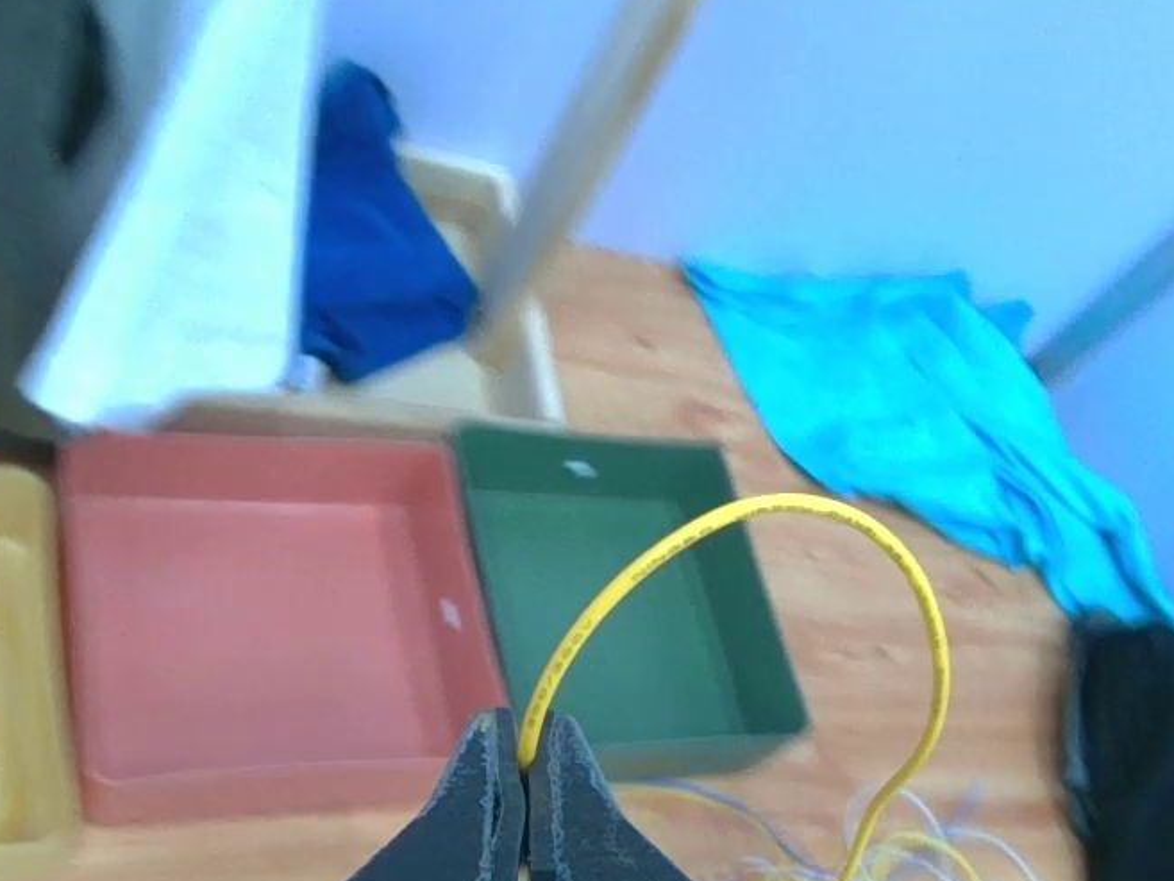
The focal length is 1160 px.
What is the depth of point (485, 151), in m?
0.782
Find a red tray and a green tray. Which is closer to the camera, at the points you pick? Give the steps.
Red tray: pixel (283, 671), depth ≈ 60.3 cm
Green tray: pixel (681, 694), depth ≈ 70.0 cm
Depths: 60.3 < 70.0
Closer to the camera: red tray
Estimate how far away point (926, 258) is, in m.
0.934
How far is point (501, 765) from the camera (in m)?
0.124
